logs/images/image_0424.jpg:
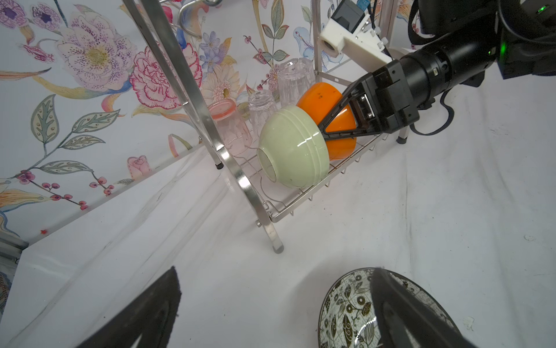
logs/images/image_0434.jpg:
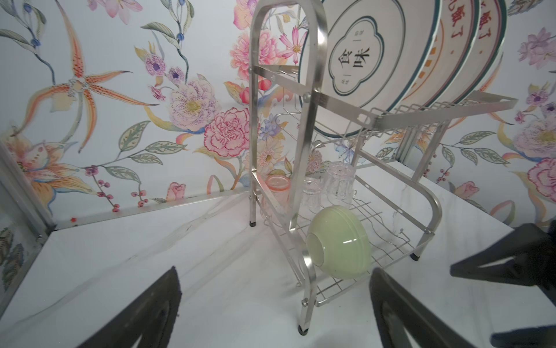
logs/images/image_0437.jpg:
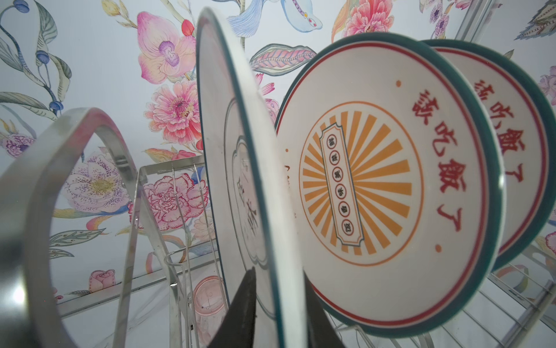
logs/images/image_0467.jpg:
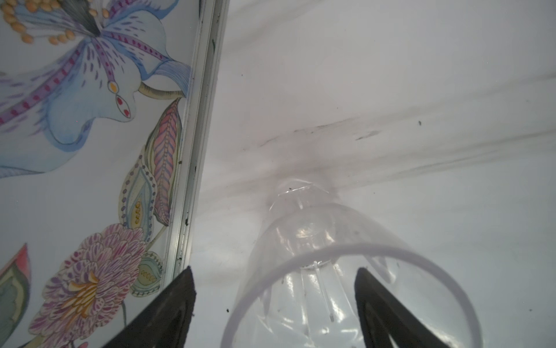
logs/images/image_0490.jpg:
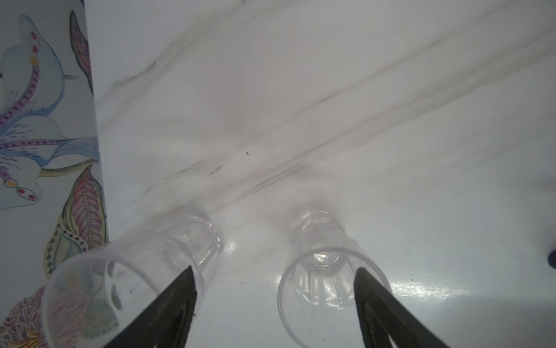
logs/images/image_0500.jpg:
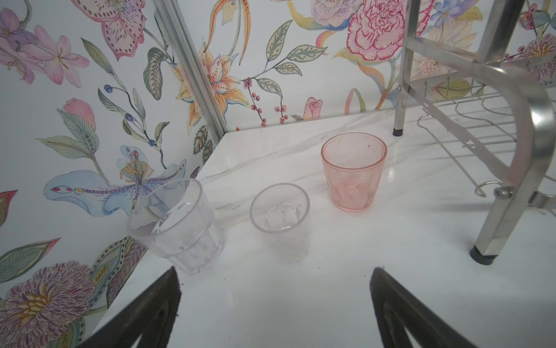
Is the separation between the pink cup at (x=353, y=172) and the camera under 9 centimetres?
no

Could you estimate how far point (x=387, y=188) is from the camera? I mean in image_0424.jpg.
The camera depth at point (x=387, y=188) is 32.6 centimetres.

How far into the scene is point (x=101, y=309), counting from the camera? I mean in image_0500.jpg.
Relative to the camera, point (x=101, y=309) sits at a depth of 28.4 centimetres.

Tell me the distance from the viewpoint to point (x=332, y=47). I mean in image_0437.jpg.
The distance between the lens and point (x=332, y=47) is 14.9 centimetres.

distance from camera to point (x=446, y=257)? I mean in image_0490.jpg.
The camera sees point (x=446, y=257) at a depth of 16.9 centimetres.

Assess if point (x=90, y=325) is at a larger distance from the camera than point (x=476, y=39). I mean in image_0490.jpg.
yes

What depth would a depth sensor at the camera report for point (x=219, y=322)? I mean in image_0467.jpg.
Point (x=219, y=322) is at a depth of 17.8 centimetres.

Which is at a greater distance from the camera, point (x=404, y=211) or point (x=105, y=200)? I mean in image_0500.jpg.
Of the pair point (x=404, y=211) and point (x=105, y=200), the one farther out is point (x=105, y=200).

